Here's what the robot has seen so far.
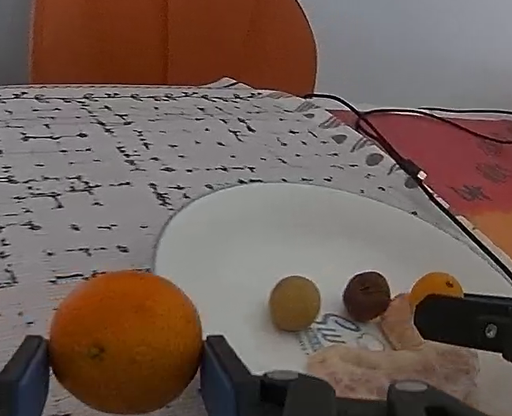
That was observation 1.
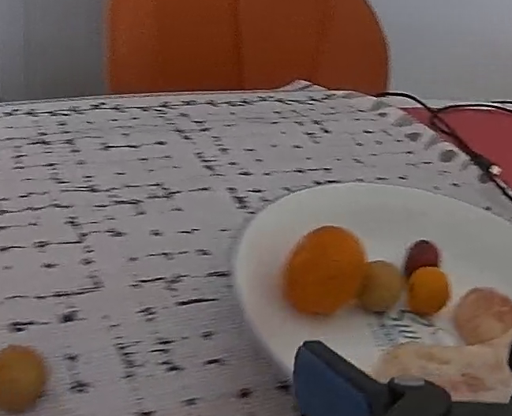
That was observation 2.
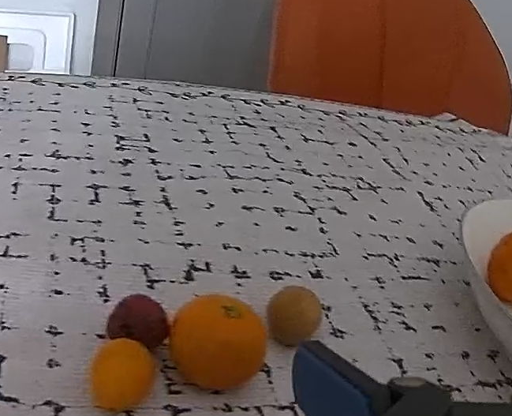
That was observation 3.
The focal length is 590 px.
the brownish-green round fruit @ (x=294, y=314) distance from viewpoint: 25.2 centimetres.
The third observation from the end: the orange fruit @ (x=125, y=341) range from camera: 13.2 centimetres.
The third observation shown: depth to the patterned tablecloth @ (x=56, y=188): 32.2 centimetres.
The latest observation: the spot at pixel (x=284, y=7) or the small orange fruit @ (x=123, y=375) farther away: The spot at pixel (x=284, y=7).
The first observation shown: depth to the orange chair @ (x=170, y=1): 82.7 centimetres.
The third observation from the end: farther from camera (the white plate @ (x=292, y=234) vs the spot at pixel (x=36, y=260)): The white plate @ (x=292, y=234).
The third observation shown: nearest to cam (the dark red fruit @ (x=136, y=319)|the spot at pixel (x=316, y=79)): The dark red fruit @ (x=136, y=319).
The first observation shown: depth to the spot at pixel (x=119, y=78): 75.6 centimetres.
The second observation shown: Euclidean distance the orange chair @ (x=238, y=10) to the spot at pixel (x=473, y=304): 66.0 centimetres.
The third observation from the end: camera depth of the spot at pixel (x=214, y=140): 47.0 centimetres.
